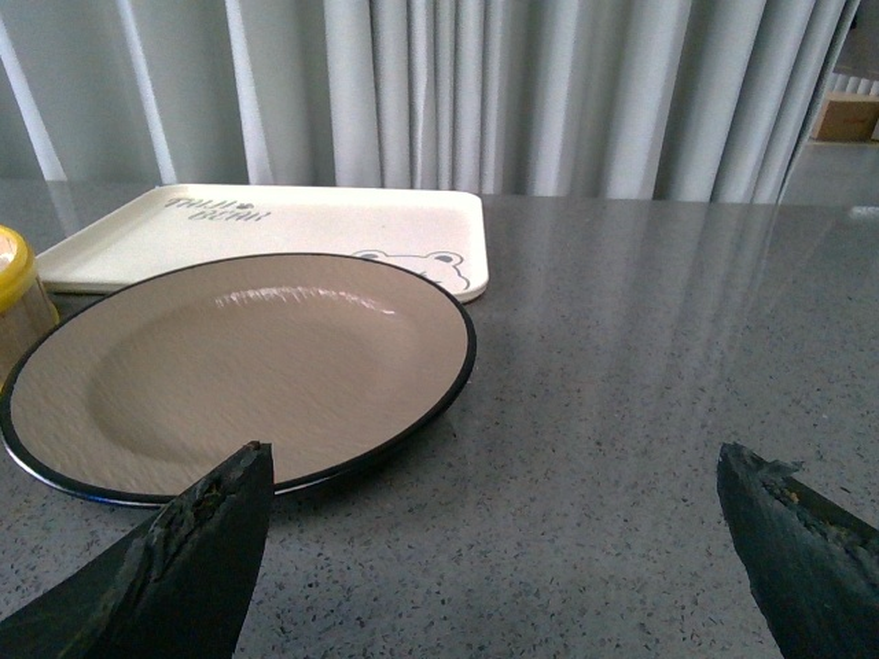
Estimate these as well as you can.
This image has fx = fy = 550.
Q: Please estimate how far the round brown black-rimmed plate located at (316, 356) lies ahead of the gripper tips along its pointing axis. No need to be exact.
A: 20 centimeters
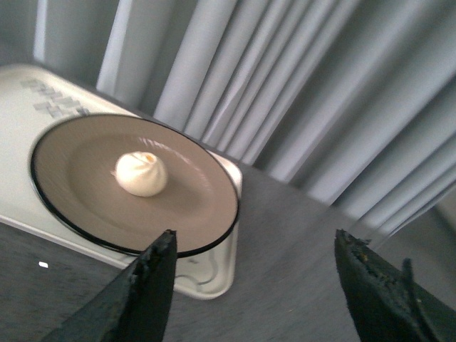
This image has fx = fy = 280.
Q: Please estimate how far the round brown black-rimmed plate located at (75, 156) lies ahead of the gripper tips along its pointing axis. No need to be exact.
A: 20 centimeters
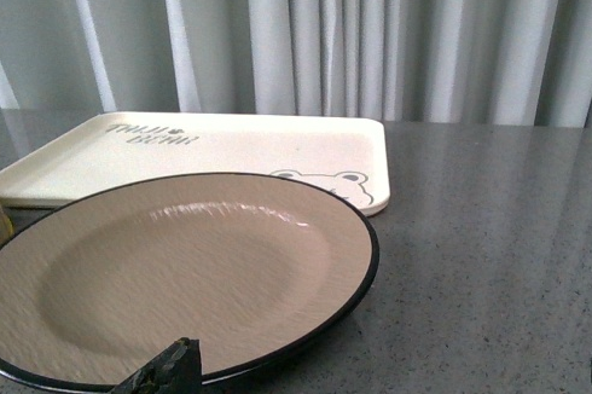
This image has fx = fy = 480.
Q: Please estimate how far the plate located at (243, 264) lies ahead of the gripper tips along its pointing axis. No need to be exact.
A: 20 centimeters
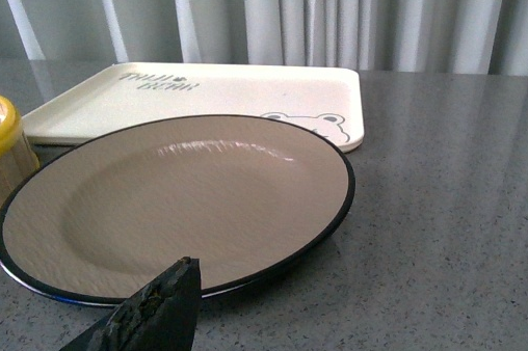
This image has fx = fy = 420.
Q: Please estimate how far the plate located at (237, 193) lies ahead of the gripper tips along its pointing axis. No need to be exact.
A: 20 centimeters
